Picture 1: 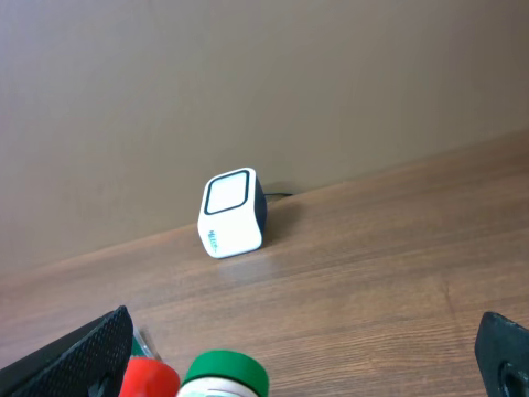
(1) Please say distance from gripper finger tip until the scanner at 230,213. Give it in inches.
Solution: 16.7 in
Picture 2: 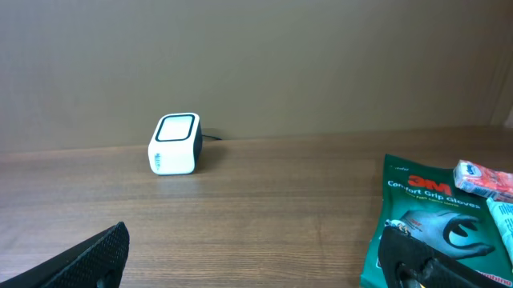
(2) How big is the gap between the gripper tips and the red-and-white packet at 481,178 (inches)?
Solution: 17.1 in
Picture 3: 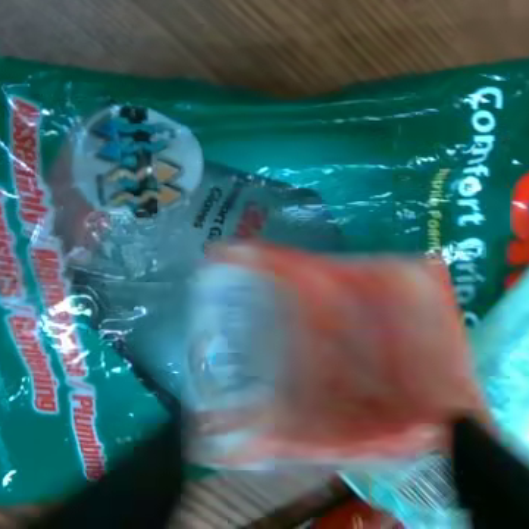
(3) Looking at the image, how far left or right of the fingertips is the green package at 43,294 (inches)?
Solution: 2.9 in to the left
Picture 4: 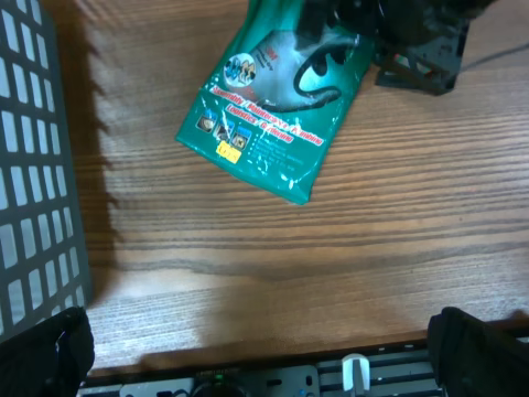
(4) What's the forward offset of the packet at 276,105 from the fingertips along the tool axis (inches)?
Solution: 10.6 in
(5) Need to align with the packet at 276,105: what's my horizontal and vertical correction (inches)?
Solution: 0.4 in to the right, 0.2 in up
